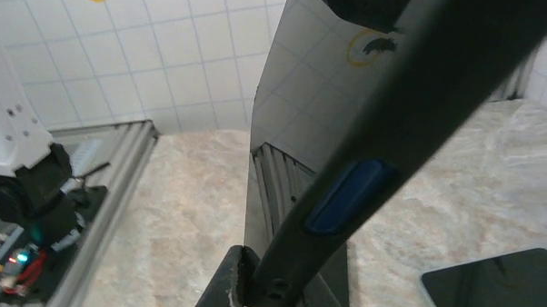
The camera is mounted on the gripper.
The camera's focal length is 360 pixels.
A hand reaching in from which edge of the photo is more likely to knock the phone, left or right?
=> right
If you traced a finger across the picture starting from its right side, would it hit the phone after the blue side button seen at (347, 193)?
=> no
